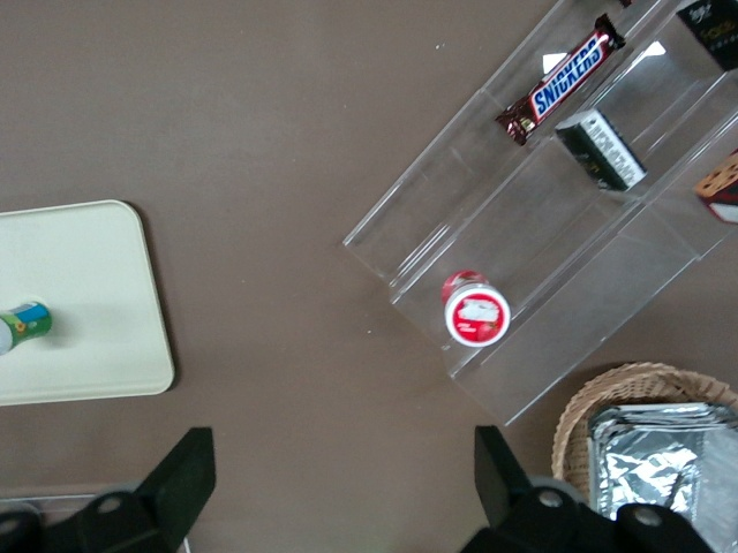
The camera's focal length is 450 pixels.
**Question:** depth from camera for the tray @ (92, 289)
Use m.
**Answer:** Roughly 0.591 metres.

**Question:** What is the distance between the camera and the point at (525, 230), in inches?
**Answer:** Maybe 18.1 inches.

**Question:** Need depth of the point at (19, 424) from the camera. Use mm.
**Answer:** The camera is 647 millimetres from the point at (19, 424).

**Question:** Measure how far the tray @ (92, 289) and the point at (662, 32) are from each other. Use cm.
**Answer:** About 73.9 centimetres apart.

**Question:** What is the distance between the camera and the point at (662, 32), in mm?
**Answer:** It's about 453 millimetres away.

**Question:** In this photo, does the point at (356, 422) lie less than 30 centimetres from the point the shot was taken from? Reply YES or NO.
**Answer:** NO

